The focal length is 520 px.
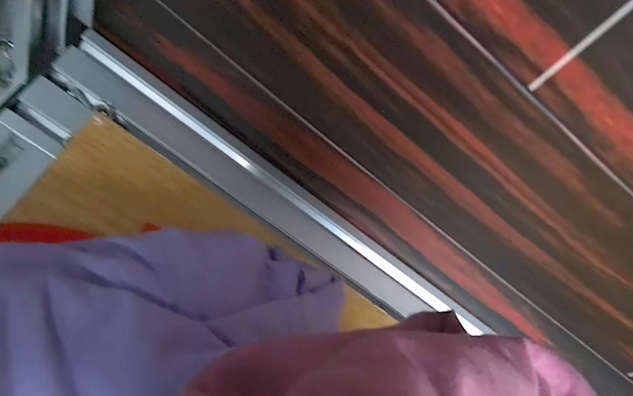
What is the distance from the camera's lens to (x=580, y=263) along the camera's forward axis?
12.21 inches

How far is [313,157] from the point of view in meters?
0.341

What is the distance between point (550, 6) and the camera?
0.226 metres

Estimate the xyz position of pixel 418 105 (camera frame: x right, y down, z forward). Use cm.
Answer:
(5.4, -4.3, 28.2)

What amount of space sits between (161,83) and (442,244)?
0.204 meters

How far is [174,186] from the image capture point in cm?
31.6

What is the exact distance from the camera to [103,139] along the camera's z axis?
0.308m

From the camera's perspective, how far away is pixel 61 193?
28.4 cm

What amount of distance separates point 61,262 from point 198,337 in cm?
5.4

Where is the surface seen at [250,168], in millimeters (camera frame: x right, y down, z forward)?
(-42, -15, 349)

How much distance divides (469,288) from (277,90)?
183 millimetres

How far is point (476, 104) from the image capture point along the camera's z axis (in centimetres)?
26.8

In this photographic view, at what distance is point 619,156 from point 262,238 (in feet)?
0.655

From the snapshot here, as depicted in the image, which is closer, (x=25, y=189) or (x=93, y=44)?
(x=25, y=189)

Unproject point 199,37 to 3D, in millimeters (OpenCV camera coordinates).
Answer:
(-65, -81, 312)

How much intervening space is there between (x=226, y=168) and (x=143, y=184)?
55 mm

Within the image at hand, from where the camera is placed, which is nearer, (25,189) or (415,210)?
(25,189)

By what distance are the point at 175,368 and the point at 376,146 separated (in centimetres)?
17.6

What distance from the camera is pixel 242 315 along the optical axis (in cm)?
22.8

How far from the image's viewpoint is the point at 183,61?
0.330 metres
